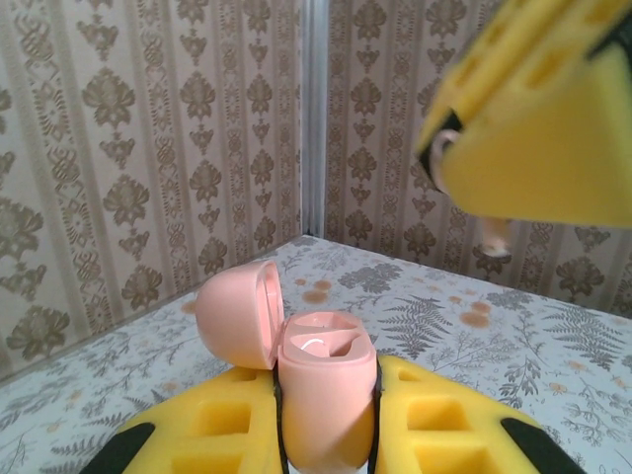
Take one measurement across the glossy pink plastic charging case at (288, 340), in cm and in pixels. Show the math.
Real span ≈ 4.4 cm
Edges: (235, 267), (369, 450)
Span in the image = sqrt((369 - 235)^2 + (450 - 267)^2) = 227 px
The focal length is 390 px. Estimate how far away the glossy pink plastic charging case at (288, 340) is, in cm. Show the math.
Depth = focal length * real span / span in the image = 390 * 4.4 / 227 = 7.6 cm
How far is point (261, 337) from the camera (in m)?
0.073
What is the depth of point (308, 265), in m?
0.718
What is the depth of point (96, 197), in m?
0.499
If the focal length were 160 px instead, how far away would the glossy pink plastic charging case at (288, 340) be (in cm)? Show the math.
Depth = focal length * real span / span in the image = 160 * 4.4 / 227 = 3.1 cm
